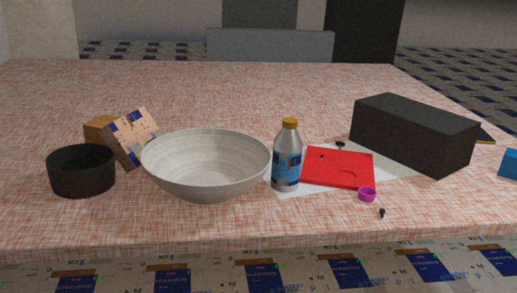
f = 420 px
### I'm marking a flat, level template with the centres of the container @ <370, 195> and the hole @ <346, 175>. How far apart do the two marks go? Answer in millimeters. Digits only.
78

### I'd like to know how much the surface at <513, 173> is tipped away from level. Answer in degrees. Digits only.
90

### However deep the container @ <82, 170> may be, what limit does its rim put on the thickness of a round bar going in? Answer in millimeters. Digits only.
118

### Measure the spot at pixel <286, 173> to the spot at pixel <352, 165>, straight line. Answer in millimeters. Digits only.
196

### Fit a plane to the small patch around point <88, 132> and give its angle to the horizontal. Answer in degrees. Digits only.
90

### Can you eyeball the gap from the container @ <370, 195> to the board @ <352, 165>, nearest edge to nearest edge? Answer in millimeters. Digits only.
5

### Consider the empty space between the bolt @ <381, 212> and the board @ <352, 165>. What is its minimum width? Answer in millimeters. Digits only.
67

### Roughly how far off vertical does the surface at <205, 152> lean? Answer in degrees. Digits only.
44

